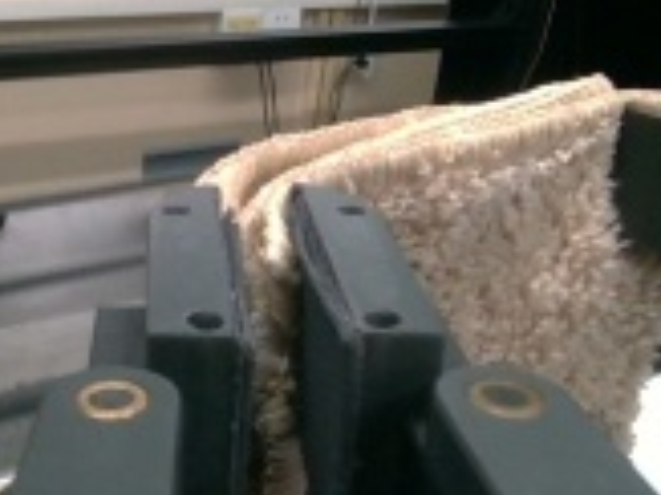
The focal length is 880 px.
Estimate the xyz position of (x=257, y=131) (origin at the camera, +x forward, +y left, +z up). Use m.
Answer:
(1.752, 0.150, 0.231)

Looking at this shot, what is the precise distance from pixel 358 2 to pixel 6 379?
3.211ft

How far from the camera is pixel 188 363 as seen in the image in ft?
0.236

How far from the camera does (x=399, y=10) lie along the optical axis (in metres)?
1.777

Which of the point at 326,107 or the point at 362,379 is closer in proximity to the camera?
the point at 362,379

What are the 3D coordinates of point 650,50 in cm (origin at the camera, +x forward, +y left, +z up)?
(160.7, -53.3, 33.7)

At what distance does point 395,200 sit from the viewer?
0.391ft

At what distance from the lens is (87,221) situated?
2.218 metres

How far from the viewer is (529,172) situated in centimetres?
14.9

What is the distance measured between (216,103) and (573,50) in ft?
2.073

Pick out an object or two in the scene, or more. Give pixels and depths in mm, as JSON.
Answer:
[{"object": "thick towel", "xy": [500, 253], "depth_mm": 145}]

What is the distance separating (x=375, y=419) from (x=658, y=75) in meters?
1.651

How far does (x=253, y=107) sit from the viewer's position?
5.633 feet

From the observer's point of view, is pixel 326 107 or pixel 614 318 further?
pixel 326 107

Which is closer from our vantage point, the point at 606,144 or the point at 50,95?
the point at 606,144

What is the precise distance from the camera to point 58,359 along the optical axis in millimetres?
1659

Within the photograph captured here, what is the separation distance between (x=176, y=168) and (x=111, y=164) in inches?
5.45

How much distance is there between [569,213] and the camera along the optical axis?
0.159m
